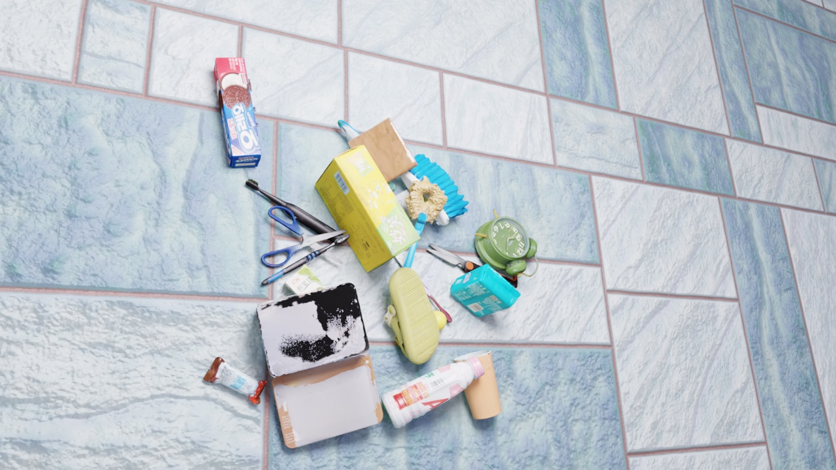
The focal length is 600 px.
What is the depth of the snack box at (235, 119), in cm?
114.1
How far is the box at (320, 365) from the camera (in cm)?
104.4
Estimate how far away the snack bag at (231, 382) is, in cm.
102.2
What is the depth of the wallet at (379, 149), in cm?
120.8
